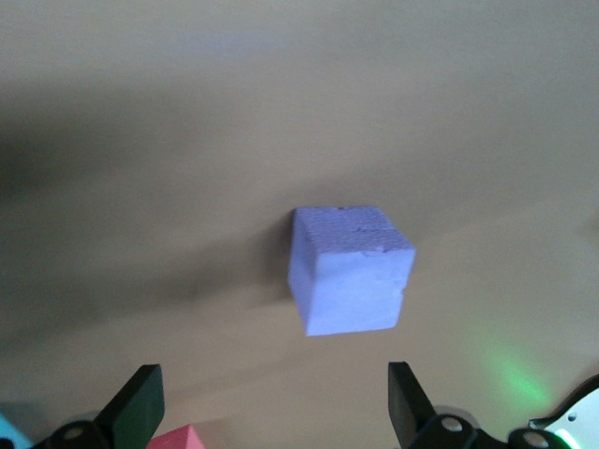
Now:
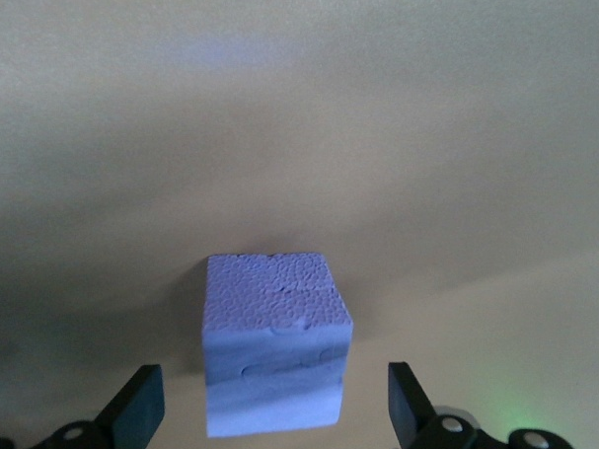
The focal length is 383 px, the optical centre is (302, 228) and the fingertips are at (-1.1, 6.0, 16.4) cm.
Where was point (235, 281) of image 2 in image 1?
[324, 224]
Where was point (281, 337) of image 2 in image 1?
[369, 257]
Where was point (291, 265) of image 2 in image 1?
[358, 214]
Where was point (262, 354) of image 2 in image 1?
[354, 270]
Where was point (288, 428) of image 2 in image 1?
[361, 330]
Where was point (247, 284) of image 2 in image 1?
[333, 226]
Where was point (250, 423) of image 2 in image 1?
[337, 325]
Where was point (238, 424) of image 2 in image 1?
[329, 326]
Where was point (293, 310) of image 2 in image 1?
[372, 241]
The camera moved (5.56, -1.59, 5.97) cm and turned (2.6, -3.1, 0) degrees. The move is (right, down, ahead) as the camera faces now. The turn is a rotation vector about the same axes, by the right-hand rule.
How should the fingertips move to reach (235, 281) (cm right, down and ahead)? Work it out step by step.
Match in image 1: (324, 224)
Lens distortion: small
With the camera's turn undone = (324, 224) rotated by (-2.6, 3.1, 0) degrees = (345, 241)
Parallax in x = 345 - 235 = 110 px
Pixels from centre = 345 - 302 = 43 px
Depth = (focal length * move right - pixels from centre * move ahead) / parallax = (383 * 5.56 - 43 * 5.97) / 110 = (2129.48 - 256.71) / 110 = 1872.77 / 110 = 17.0 cm
Right of the camera = (x - centre x) * depth / focal length = (235 - 302) * 17.0 / 383 = -3.0 cm
Down from the camera = (y - centre y) * depth / focal length = (281 - 228) * 17.0 / 383 = 2.4 cm
Offset = (right, down, depth) - fingertips = (-3.0, 2.4, 17.0) - (-1.1, 6.0, 16.4) = (-1.9, -3.6, 0.6) cm
Would the fingertips close on that exact spot? no
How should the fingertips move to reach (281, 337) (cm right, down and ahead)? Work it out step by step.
Match in image 1: (369, 257)
Lens distortion: small
With the camera's turn undone = (369, 257) rotated by (-2.6, 3.1, 0) degrees = (391, 275)
Parallax in x = 391 - 281 = 110 px
Pixels from centre = 391 - 302 = 89 px
Depth = (focal length * move right - pixels from centre * move ahead) / parallax = (383 * 5.56 - 89 * 5.97) / 110 = (2129.48 - 531.33) / 110 = 1598.15 / 110 = 14.5 cm
Right of the camera = (x - centre x) * depth / focal length = (281 - 302) * 14.5 / 383 = -0.8 cm
Down from the camera = (y - centre y) * depth / focal length = (337 - 228) * 14.5 / 383 = 4.1 cm
Offset = (right, down, depth) - fingertips = (-0.8, 4.1, 14.5) - (-1.1, 6.0, 16.4) = (0.3, -1.9, -1.9) cm
Would the fingertips close on that exact spot? no
